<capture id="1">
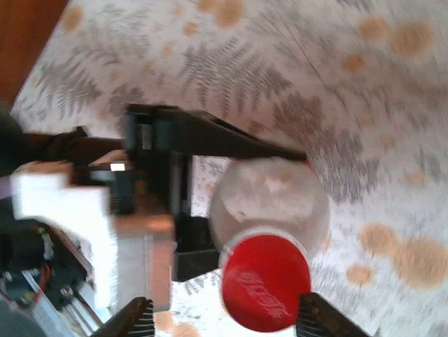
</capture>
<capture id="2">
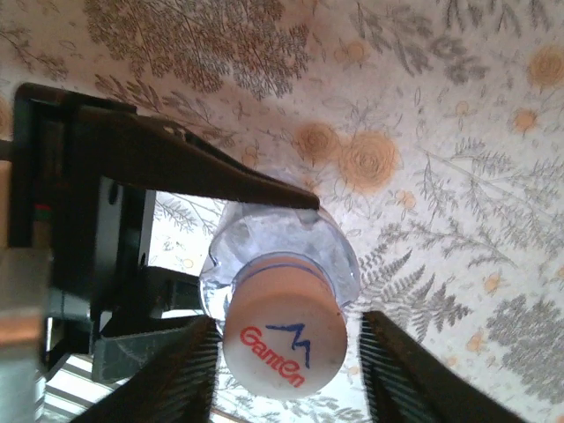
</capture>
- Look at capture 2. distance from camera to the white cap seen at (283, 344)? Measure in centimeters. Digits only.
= 8.4
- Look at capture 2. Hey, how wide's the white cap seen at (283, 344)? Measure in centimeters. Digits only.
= 3.1
